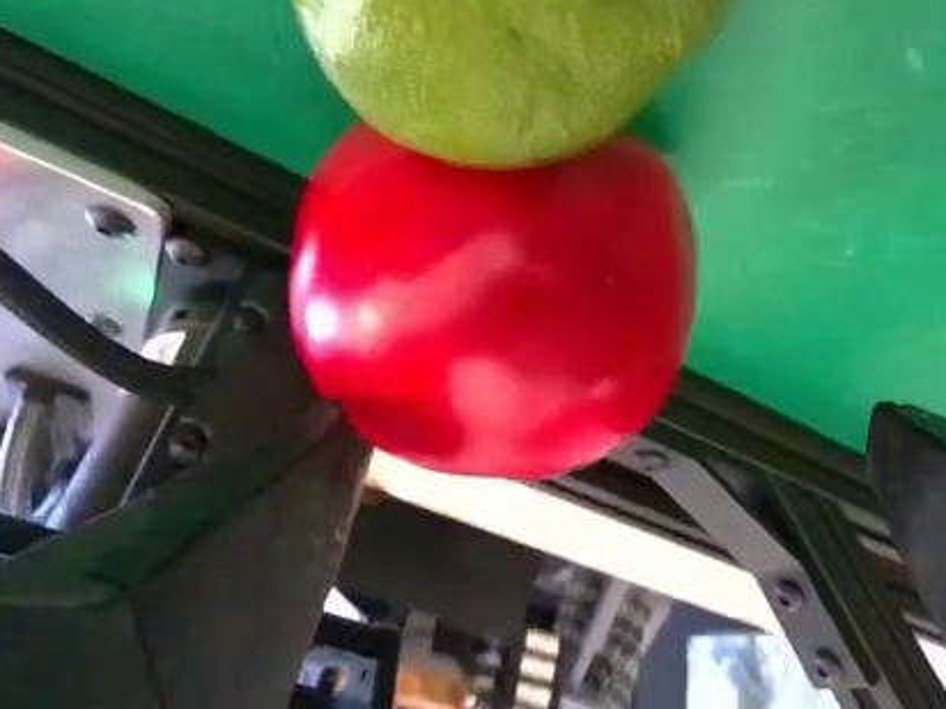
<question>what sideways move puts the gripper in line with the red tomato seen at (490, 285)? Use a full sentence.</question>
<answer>The left-right offset of the red tomato seen at (490, 285) with respect to the end effector is 1.8cm left.</answer>
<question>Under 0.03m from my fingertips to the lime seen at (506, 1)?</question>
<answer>Nope</answer>
